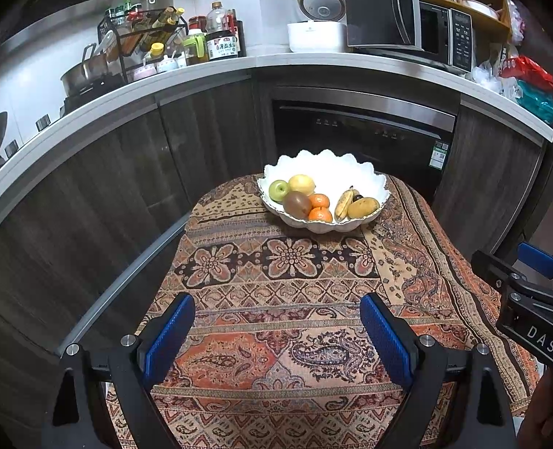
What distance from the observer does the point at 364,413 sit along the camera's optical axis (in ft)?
0.594

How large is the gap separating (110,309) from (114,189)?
30.4 cm

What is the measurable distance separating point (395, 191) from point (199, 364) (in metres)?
0.573

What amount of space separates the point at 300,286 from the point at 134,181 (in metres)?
0.417

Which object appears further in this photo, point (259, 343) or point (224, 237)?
point (224, 237)

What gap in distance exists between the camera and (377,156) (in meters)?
0.626

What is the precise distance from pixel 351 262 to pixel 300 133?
517 mm

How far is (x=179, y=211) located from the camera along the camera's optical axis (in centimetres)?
57.7

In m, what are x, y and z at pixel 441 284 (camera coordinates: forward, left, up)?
(0.303, -0.290, -0.102)

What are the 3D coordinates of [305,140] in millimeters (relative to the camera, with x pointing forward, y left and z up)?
(728, -101, 292)

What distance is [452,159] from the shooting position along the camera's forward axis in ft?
1.570

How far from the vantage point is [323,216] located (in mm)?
415

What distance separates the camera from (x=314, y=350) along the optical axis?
0.265m

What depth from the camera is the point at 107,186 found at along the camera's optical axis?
1.205 ft

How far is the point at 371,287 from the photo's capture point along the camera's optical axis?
0.334m

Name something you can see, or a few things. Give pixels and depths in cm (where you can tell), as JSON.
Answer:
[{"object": "small banana", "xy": [344, 203], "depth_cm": 44.9}, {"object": "kiwi", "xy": [297, 205], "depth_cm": 42.6}, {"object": "rice cooker", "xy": [318, 23]}, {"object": "pot", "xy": [84, 72]}, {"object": "patterned cloth", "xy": [280, 277], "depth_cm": 36.6}, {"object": "mango", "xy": [364, 207], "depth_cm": 40.2}]

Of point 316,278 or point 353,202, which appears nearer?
point 316,278

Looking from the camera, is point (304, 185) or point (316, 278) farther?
point (304, 185)
